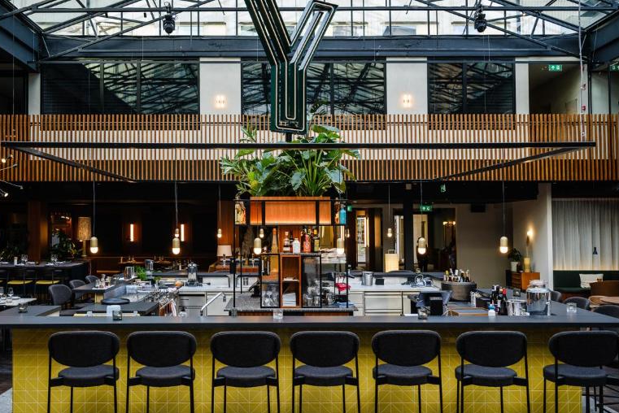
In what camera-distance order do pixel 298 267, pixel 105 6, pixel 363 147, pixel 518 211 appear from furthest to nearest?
pixel 518 211
pixel 105 6
pixel 298 267
pixel 363 147

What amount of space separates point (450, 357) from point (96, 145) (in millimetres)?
3768

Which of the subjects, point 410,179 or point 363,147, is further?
point 410,179

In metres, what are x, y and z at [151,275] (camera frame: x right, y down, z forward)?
(-3.20, 1.39, 10.58)

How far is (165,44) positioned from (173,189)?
382 centimetres

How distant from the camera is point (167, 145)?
443 cm

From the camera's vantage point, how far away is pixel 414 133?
13540 millimetres

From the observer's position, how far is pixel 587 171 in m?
13.2

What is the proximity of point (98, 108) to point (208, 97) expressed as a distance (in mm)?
2932

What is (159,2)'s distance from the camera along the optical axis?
43.1 feet

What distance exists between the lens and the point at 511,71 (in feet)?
47.1

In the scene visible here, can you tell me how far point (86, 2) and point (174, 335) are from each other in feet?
36.7

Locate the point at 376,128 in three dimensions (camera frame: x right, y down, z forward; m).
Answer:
(1.63, -1.92, 13.42)

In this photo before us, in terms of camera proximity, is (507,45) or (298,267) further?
(507,45)

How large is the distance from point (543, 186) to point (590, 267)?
2366mm

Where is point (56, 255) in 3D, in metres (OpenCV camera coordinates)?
(-7.48, 1.46, 15.23)

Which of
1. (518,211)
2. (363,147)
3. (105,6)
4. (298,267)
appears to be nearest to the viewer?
(363,147)

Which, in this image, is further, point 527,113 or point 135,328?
point 527,113

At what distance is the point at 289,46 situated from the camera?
5752mm

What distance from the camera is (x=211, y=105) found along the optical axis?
1371 centimetres

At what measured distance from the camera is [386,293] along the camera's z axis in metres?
9.92

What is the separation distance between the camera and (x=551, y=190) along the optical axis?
1442cm

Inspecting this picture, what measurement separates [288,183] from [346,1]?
8921 millimetres
